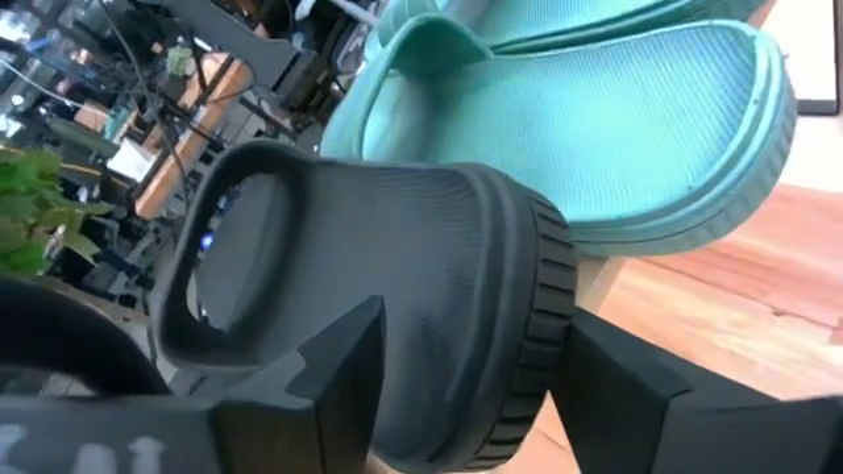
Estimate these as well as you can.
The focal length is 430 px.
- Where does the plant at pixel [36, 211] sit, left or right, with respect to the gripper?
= left
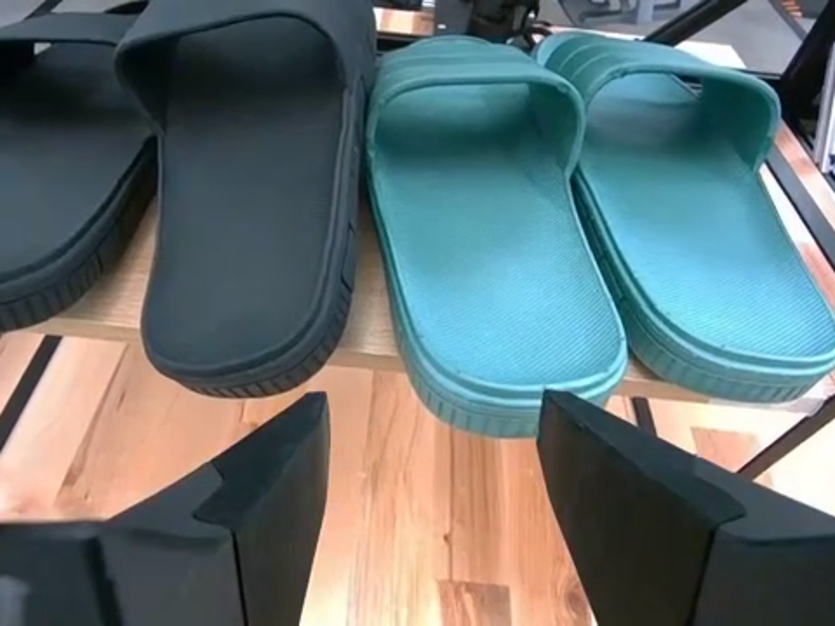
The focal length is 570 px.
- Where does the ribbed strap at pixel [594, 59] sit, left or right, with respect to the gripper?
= right
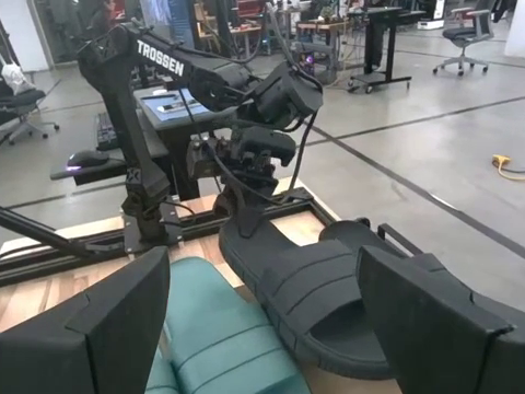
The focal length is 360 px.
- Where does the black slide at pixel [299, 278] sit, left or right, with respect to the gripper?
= right
